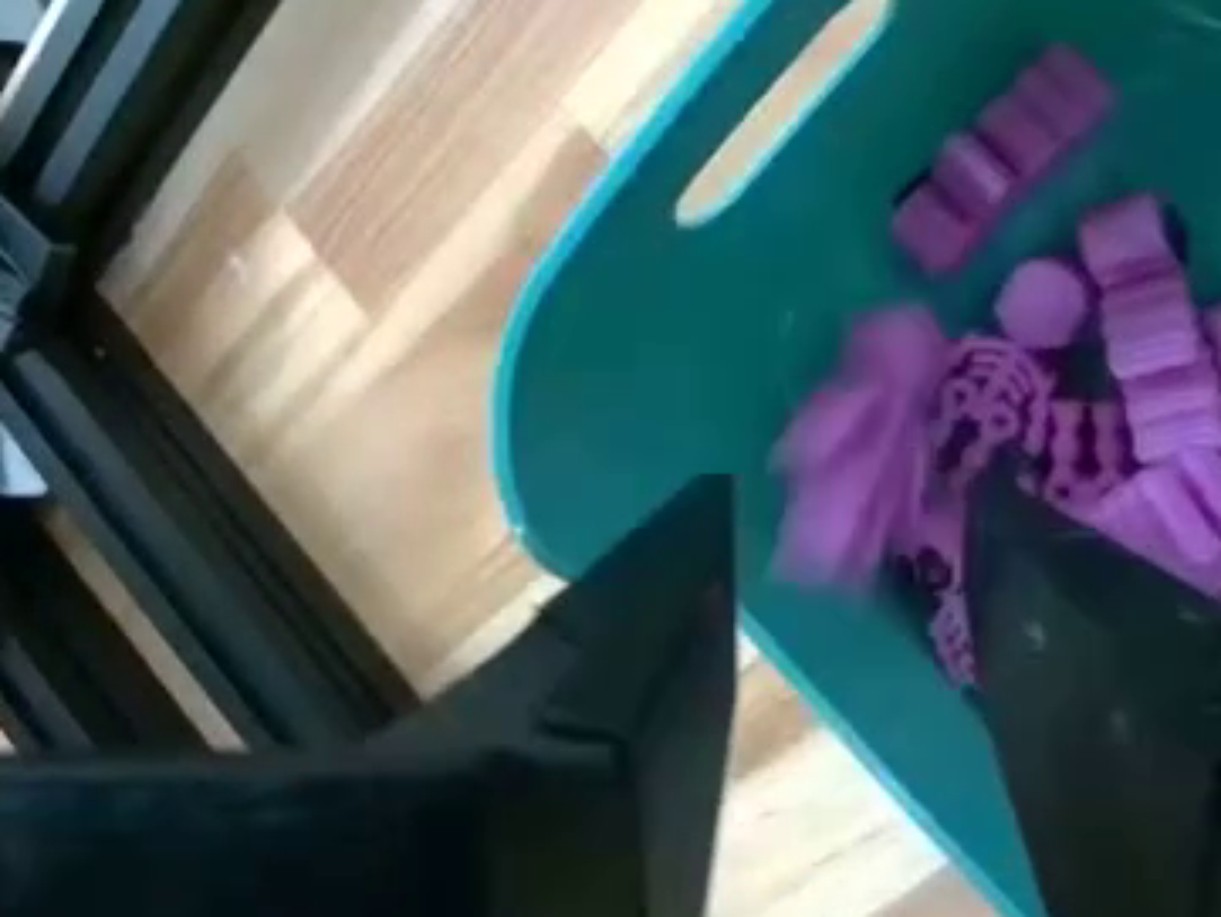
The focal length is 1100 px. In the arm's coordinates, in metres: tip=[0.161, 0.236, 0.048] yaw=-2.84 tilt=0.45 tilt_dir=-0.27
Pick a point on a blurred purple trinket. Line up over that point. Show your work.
Blurred purple trinket: at (843, 468)
Going straight down, the gripper lands at: (945, 446)
Offset right in the picture ~ -0.011 m
Offset up in the picture ~ -0.003 m
Picture right, in the arm's axes = (cos(yaw), sin(yaw)) = (cos(-2.84), sin(-2.84)) = (-0.955, -0.297)
Picture up, in the arm's axes = (-sin(yaw), cos(yaw)) = (0.297, -0.955)
Move = offset right * picture right + offset up * picture up = -0.011 * (-0.955, -0.297) + (-0.003) * (0.297, -0.955) = (0.010, 0.006) m
Target = tip + move = (0.161, 0.236) + (0.010, 0.006) = (0.171, 0.242) m
Distance to move = sqrt(0.010**2 + 0.006**2) = 0.012 m
Lined up already (within 0.02 m)? 0.012 < 0.02, so yes
